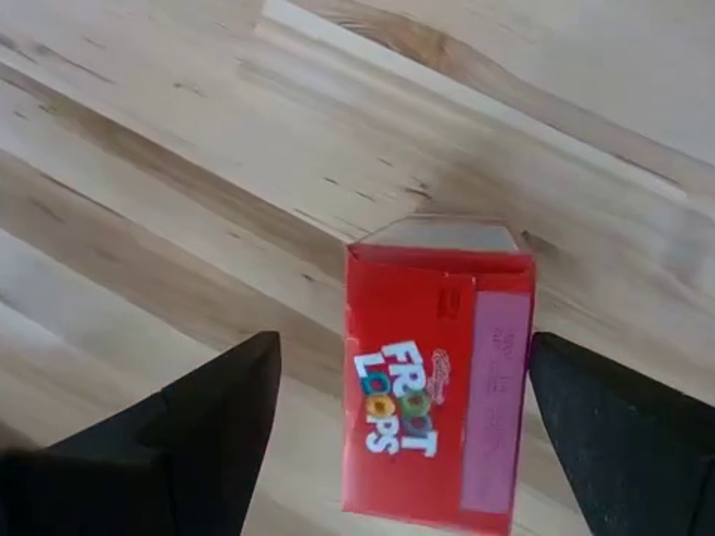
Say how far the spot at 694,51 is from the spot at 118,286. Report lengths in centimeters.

30.1 centimetres.

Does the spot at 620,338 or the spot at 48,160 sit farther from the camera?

The spot at 48,160.

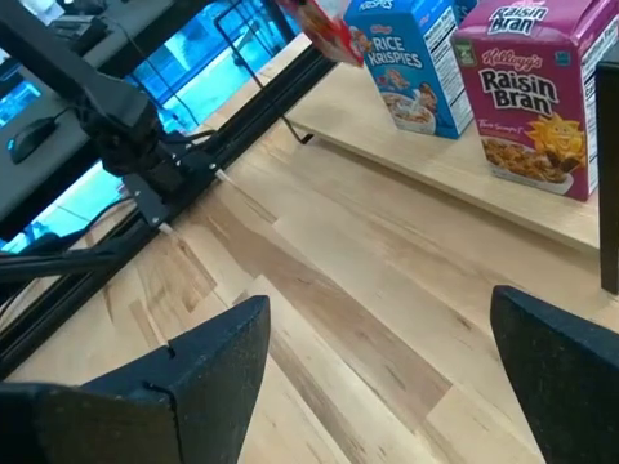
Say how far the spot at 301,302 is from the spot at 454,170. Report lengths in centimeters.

19.0 centimetres.

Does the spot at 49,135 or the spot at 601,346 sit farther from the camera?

The spot at 49,135.

